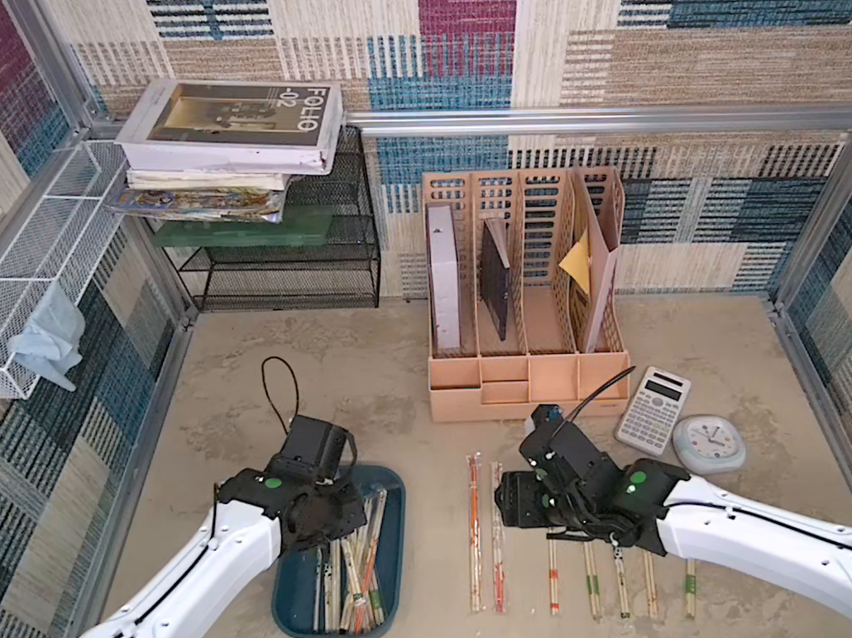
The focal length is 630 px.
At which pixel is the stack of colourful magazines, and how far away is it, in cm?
(266, 203), 81.7 cm
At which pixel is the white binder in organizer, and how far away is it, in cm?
(444, 256), 100.9 cm
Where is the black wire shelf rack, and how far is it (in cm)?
(321, 253), 118.0 cm
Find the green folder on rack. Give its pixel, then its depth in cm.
(291, 230), 97.0 cm
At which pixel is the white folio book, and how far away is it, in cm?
(170, 126), 84.2 cm
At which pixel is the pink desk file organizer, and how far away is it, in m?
(524, 306), 1.202 m
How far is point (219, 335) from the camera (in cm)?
120.5
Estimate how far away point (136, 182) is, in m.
0.83
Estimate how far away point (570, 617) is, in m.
0.86
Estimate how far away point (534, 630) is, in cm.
85.0
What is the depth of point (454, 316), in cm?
108.2
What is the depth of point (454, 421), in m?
1.05
